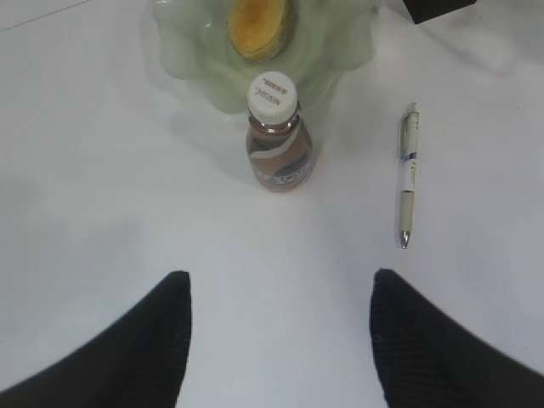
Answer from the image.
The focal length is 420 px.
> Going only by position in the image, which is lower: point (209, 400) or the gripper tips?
point (209, 400)
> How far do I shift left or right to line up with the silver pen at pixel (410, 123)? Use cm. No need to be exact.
right 13cm
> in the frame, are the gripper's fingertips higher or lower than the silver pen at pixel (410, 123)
lower
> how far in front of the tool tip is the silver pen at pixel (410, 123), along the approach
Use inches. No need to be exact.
about 12in
